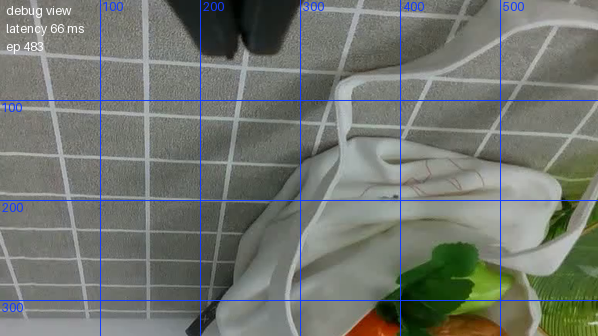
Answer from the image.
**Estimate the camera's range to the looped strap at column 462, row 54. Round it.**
13 inches.

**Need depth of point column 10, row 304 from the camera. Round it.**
22 inches.

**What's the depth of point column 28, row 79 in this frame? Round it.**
14 inches.

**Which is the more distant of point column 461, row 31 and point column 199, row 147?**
Point column 199, row 147.

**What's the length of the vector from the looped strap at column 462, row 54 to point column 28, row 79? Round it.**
8 inches.

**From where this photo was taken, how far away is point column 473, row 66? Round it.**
14 inches.

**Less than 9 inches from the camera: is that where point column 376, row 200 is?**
No.

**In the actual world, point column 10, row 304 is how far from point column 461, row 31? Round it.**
16 inches.

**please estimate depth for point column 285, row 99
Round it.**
15 inches.

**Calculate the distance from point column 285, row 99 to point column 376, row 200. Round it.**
3 inches.

